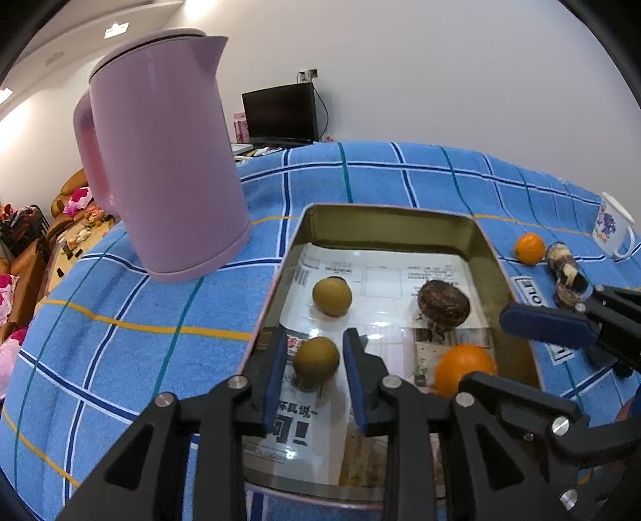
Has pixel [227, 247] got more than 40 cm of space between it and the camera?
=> no
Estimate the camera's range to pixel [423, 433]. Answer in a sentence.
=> Pixel [423, 433] is at a depth of 5.3 cm.
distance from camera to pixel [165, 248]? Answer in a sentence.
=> The distance from the camera to pixel [165, 248] comes out to 19.1 cm.
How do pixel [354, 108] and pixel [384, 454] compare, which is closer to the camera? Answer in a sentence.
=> Of pixel [354, 108] and pixel [384, 454], the shallower in depth is pixel [384, 454].
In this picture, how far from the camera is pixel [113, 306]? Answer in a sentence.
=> The z-distance from the camera to pixel [113, 306] is 18.1 cm.
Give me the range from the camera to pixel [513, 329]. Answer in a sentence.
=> Looking through the camera, pixel [513, 329] is about 9.4 cm away.
